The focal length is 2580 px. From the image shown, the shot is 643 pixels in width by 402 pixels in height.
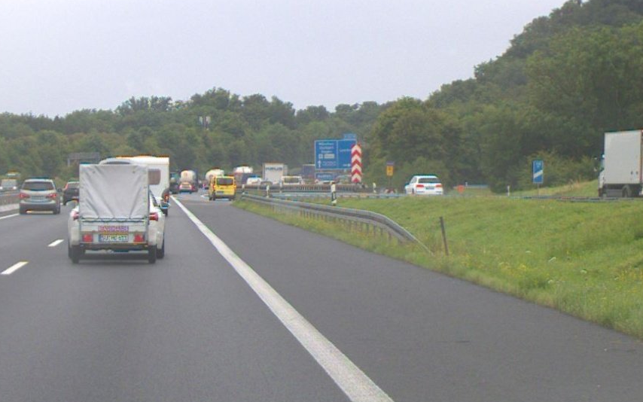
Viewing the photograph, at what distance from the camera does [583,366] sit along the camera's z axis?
21.4m

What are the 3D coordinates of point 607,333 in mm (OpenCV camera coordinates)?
(2846, 1310, 25819)

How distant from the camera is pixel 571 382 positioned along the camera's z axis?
64.7ft

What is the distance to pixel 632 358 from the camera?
2229 centimetres

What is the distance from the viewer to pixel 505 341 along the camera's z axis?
24574 millimetres

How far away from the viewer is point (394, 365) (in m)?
21.3

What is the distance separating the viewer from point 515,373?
2042cm

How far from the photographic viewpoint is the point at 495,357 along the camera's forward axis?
2237cm

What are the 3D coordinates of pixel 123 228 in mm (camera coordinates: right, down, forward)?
(-3487, 488, 45417)

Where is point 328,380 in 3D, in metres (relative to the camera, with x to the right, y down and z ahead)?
(0.06, 1.34, 19.34)

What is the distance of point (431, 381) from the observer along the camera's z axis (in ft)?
64.3

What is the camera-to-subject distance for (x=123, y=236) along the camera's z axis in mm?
45384
